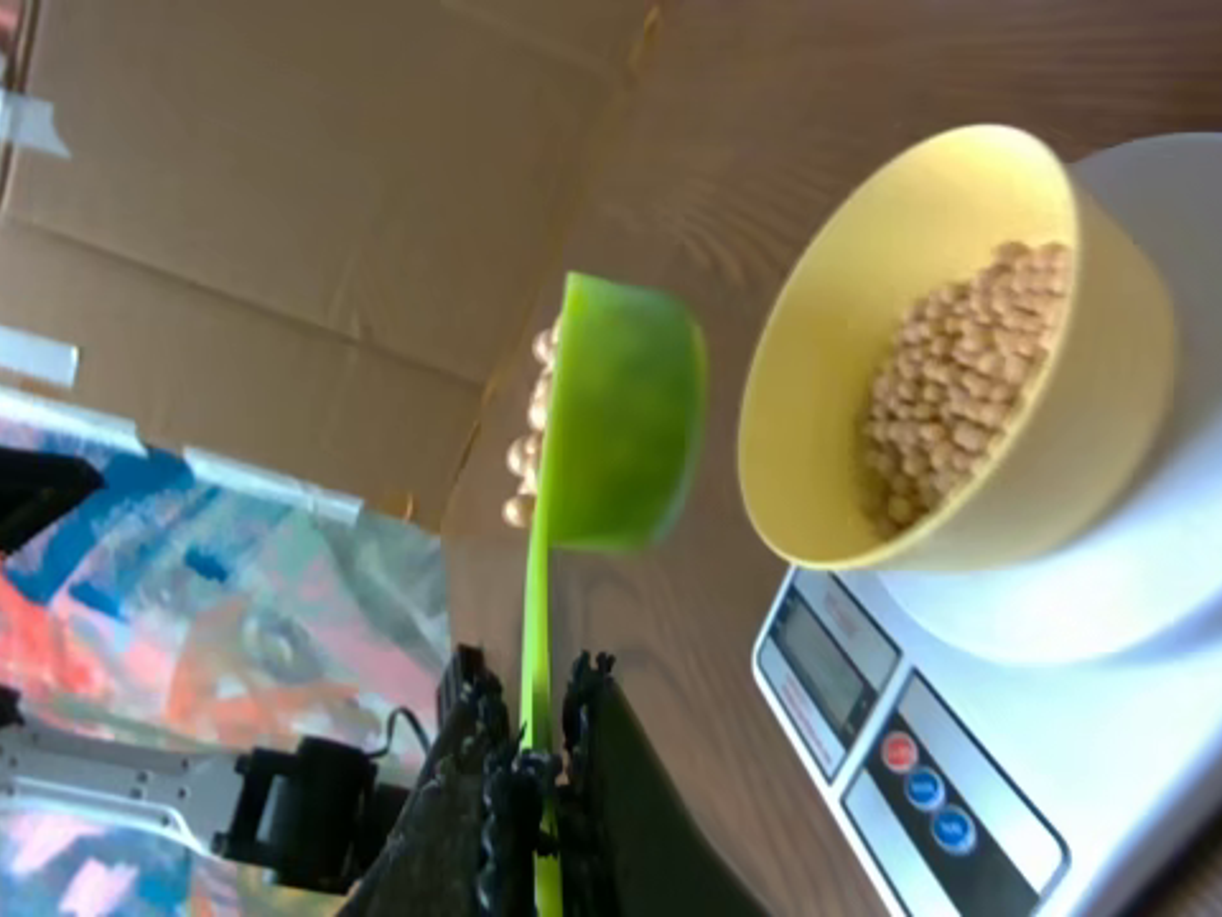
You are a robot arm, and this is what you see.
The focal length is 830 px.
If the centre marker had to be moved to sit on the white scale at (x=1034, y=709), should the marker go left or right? Right.
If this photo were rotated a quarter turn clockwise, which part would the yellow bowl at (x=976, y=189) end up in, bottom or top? Bottom.
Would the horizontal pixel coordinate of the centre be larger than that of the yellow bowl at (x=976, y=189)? No.
